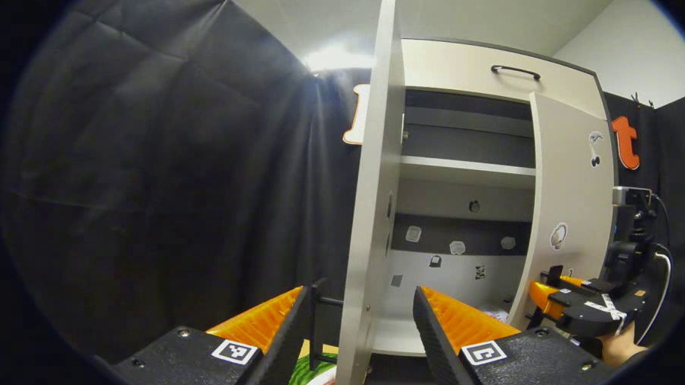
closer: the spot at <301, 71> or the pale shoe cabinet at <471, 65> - The pale shoe cabinet at <471, 65>
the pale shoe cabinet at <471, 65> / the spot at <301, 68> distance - 0.733 meters
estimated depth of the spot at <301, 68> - 0.888 meters
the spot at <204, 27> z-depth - 0.408 meters
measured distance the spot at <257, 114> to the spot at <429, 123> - 0.530 meters
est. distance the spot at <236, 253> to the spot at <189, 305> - 0.232 meters
